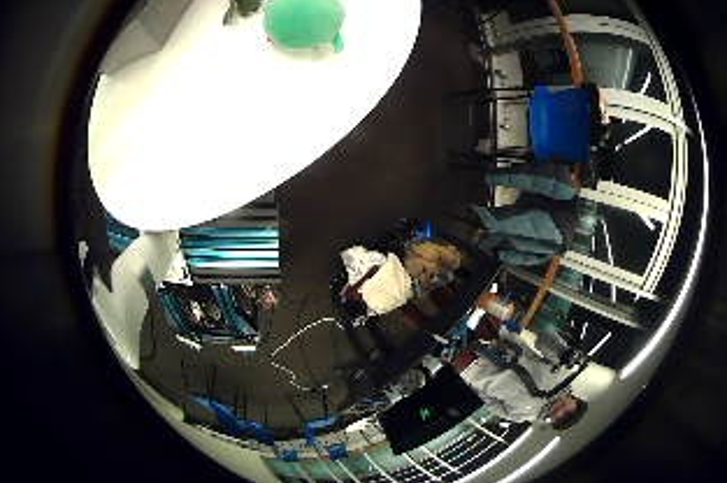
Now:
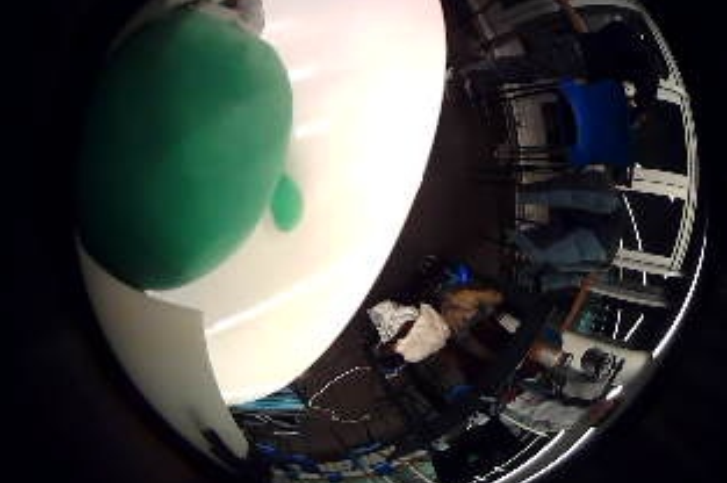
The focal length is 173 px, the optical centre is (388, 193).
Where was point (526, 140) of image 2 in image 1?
[505, 140]
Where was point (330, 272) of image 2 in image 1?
[348, 102]
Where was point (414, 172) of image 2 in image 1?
[388, 80]
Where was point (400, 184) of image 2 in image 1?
[382, 82]
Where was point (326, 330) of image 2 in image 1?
[336, 131]
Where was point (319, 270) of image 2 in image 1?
[344, 99]
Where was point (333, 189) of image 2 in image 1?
[357, 74]
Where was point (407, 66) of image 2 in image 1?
[393, 44]
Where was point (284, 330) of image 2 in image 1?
[318, 122]
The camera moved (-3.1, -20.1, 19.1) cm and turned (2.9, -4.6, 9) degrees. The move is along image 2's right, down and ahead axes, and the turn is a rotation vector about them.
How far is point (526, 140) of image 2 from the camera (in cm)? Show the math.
Match in image 1: (505, 140)
Lens distortion: too large to triangulate
Depth by eye ~ 166.4 cm
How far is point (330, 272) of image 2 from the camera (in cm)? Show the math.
Match in image 1: (348, 102)
Lens distortion: too large to triangulate
Depth by eye ~ 11.8 cm
